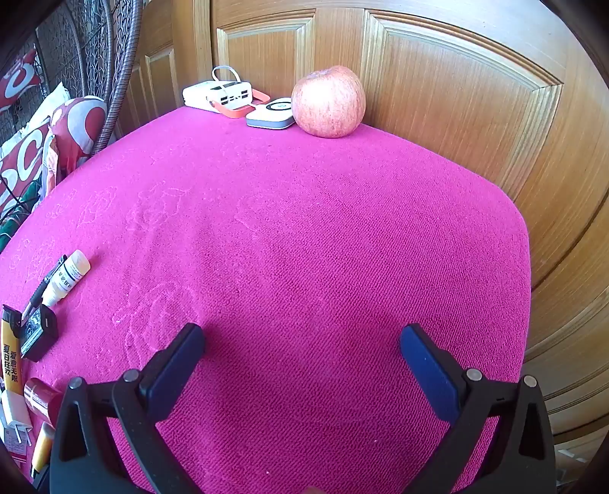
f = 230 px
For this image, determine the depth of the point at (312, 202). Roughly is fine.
171 mm.
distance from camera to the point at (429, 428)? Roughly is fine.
81 mm.
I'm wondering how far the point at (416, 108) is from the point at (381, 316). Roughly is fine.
250 mm.
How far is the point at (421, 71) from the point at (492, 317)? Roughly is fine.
260 mm.
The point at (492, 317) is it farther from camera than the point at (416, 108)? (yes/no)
No.
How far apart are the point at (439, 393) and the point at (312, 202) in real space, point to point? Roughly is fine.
146 mm.
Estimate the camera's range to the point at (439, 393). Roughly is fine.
64 mm.
